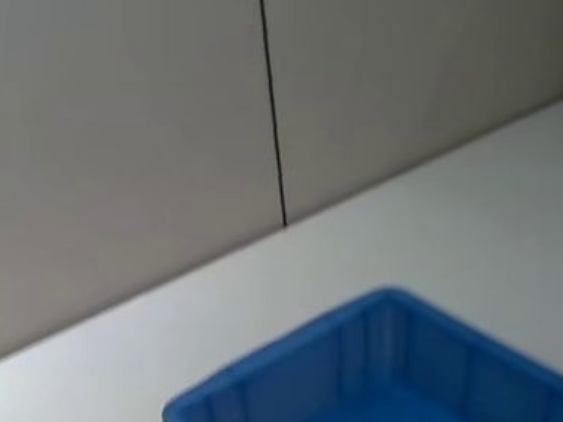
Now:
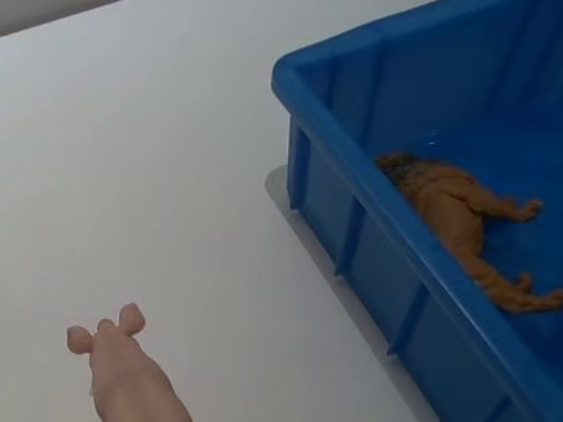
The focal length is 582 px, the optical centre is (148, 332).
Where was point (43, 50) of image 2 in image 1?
out of view
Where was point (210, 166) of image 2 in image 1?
out of view
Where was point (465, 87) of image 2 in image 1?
[314, 387]
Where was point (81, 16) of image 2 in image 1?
[25, 356]
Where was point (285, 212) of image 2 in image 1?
out of view
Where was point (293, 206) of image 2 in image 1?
out of view
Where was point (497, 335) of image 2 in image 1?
out of view
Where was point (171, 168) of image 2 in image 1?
out of view
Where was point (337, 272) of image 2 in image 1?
out of view
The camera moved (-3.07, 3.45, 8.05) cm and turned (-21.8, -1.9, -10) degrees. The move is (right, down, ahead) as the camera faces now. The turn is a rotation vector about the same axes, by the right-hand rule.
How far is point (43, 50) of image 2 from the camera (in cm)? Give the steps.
Same point in image 1: out of view, so can't triangulate
Depth by eye ≈ 39.4 cm
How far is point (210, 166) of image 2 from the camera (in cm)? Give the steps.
Same point in image 1: out of view, so can't triangulate
Depth by eye ≈ 31.9 cm
